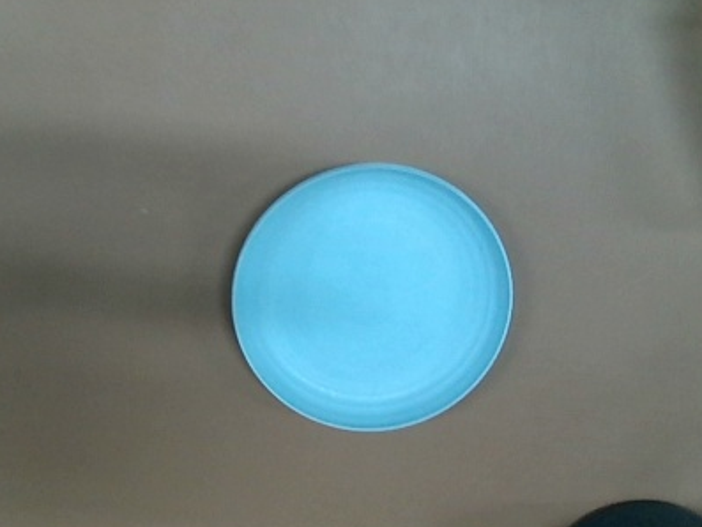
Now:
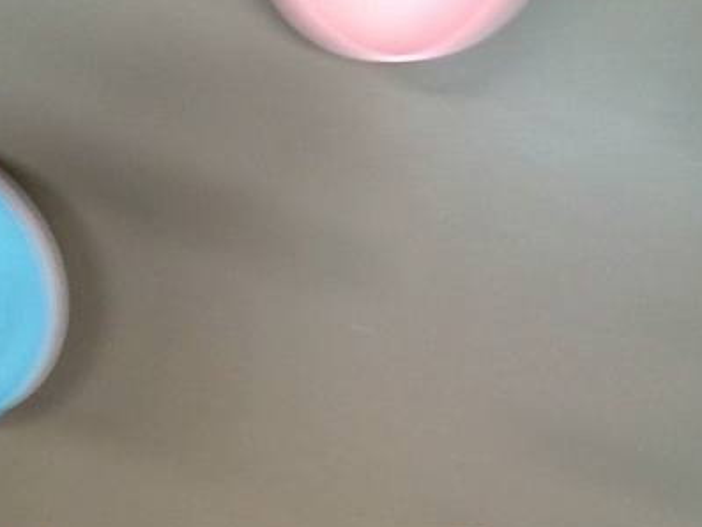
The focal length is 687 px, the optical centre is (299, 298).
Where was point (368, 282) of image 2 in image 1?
[133, 165]
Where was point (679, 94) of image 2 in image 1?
out of view
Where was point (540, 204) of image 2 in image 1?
[249, 45]
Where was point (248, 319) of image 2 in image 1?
[46, 233]
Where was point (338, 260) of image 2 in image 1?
[100, 154]
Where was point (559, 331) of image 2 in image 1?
[315, 155]
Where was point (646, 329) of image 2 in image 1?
[390, 129]
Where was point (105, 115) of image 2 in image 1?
out of view
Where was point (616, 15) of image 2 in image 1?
out of view
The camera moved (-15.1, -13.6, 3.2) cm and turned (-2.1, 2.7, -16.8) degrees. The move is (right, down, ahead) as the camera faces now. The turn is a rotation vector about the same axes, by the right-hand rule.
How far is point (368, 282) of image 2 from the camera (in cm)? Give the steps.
Match in image 1: (133, 165)
Lens distortion: small
Corrected for the turn = (133, 165) rotated by (2.1, -2.7, 16.8) degrees = (148, 89)
Shift in x = 148 − 368 = -220 px
Pixels from centre = 148 − 299 = -151 px
Depth = (focal length × move right − pixels from centre × move ahead) ÷ shift = (687 × (-15.1) − (-151) × 3.2) ÷ (-220) = (-10373.7 − (-483.2)) ÷ (-220) = -9890.5 ÷ (-220) = 45.0 cm
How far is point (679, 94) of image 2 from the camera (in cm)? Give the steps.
Match in image 1: out of view, so can't triangulate
Depth ≈ 40.1 cm
